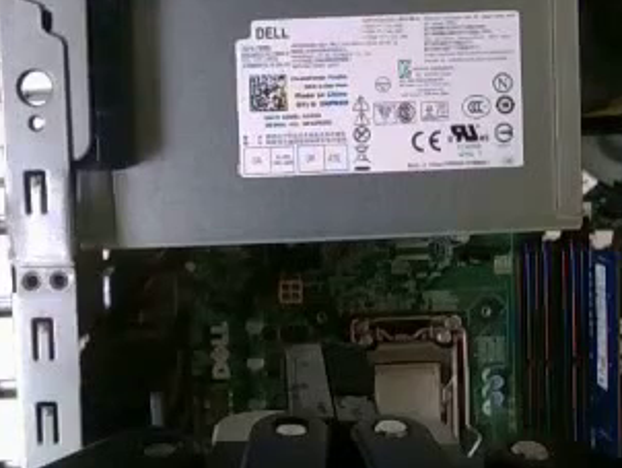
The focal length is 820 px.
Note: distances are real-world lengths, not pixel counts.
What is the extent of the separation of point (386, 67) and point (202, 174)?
58 millimetres

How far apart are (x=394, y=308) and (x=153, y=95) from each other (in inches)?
7.64

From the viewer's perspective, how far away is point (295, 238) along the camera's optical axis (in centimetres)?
22.6

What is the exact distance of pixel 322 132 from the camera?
22.2cm

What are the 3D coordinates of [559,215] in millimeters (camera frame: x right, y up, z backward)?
(68, 5, -230)

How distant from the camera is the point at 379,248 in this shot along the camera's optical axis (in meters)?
0.374

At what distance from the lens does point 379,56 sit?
0.220 metres

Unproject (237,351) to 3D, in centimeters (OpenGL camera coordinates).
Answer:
(-3.4, -5.3, -37.6)

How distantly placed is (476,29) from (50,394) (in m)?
0.149

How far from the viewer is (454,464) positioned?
0.112m

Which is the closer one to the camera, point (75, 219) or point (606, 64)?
point (75, 219)

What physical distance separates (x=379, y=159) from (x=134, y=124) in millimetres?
68

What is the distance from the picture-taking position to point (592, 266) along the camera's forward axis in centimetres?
36.5

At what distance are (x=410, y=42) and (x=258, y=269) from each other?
174 mm

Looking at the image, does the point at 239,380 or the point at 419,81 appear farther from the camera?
the point at 239,380

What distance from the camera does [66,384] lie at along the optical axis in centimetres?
21.2

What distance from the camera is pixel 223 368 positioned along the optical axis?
0.377 m

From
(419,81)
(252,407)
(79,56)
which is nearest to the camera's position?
(79,56)

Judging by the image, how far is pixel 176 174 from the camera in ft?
0.724

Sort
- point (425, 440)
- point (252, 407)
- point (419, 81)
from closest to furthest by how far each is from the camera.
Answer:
1. point (425, 440)
2. point (419, 81)
3. point (252, 407)

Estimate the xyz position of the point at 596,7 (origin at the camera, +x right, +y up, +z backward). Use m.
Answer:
(0.131, 0.104, -0.373)

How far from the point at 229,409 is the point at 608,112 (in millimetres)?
217

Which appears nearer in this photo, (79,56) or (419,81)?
(79,56)
